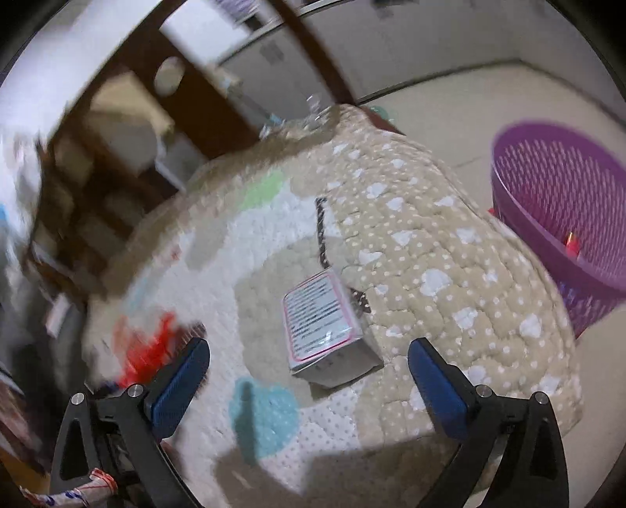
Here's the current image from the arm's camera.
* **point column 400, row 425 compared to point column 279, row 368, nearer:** Point column 400, row 425
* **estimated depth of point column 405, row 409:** 8.9 cm
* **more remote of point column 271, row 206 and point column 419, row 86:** Point column 419, row 86
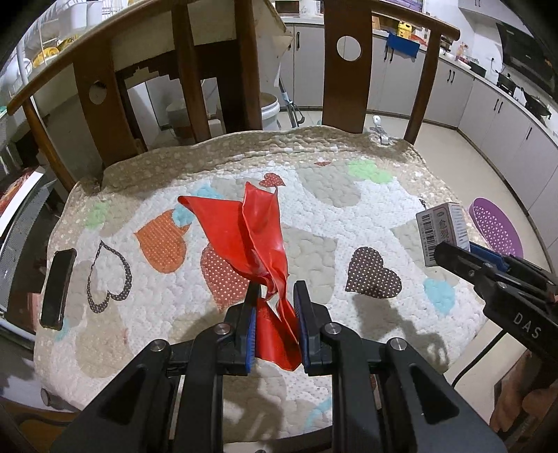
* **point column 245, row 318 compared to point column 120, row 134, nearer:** Point column 245, row 318
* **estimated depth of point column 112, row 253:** 27.5 cm
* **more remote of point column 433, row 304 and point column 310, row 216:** Point column 310, row 216
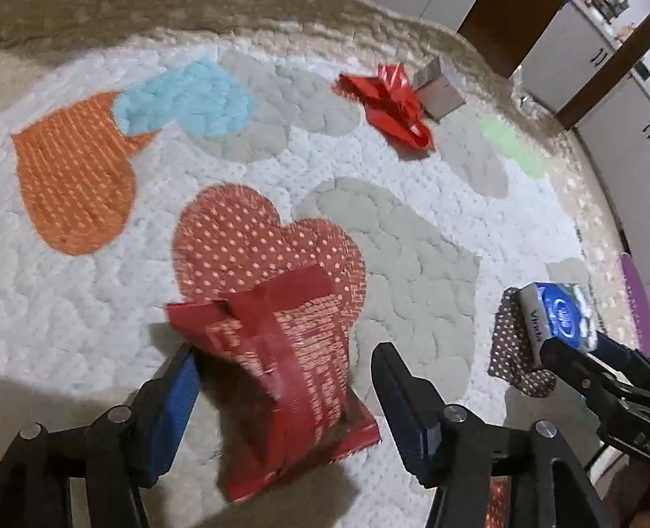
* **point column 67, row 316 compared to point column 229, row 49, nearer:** Point column 67, row 316
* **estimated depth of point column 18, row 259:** 10.6 cm
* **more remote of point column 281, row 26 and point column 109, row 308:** Point column 281, row 26
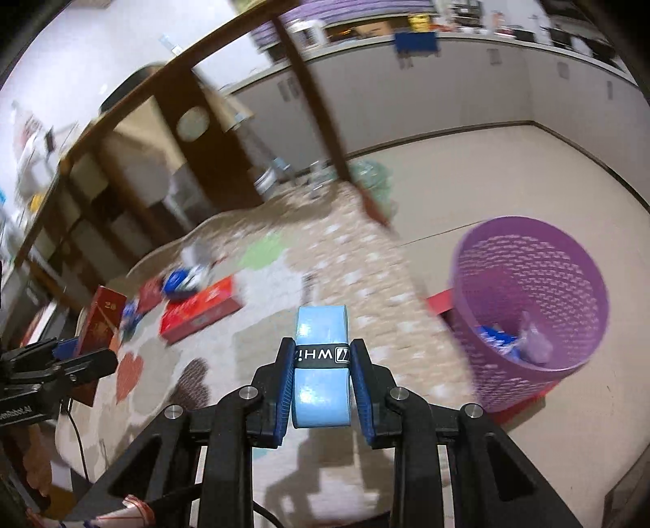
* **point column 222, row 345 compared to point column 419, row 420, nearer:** Point column 419, row 420
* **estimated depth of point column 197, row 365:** 26.0 cm
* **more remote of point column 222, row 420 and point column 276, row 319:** Point column 276, row 319
